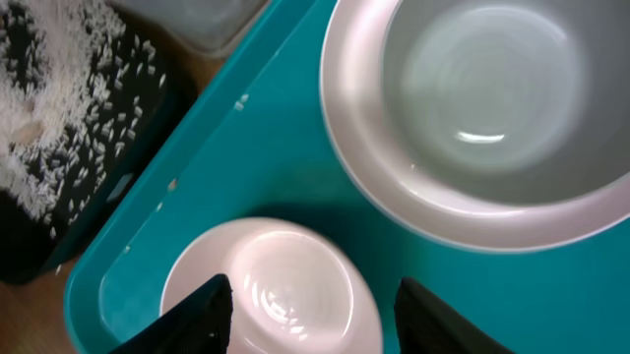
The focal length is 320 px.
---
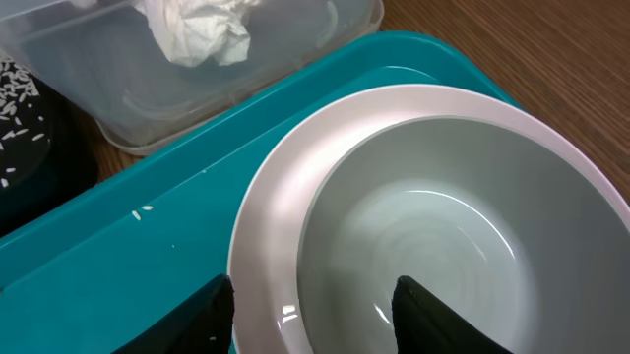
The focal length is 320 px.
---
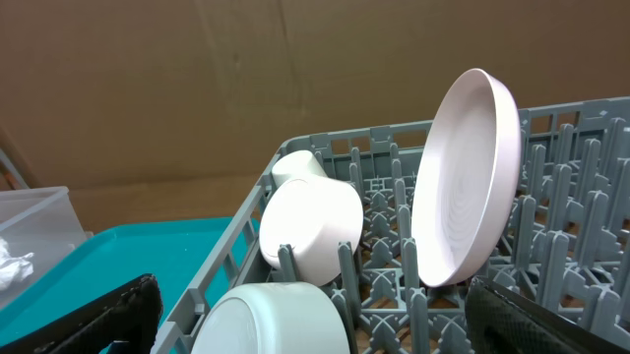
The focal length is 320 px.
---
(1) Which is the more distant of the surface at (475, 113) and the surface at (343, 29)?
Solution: That would be the surface at (343, 29).
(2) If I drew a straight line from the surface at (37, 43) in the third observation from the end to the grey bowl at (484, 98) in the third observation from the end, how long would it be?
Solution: It comes to 0.315 m.
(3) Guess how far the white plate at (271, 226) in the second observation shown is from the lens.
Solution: It's about 0.156 m away.
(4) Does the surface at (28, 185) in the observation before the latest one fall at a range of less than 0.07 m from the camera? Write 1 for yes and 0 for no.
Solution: 0
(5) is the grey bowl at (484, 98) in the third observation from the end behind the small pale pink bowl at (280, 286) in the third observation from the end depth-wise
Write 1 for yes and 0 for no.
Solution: 0
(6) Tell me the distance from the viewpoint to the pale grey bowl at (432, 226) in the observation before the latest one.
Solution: Its depth is about 0.162 m.
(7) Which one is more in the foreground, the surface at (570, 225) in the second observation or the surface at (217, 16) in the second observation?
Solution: Looks like the surface at (570, 225) in the second observation.
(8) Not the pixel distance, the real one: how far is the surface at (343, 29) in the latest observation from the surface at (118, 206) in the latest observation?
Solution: Around 0.566 m, point to point.
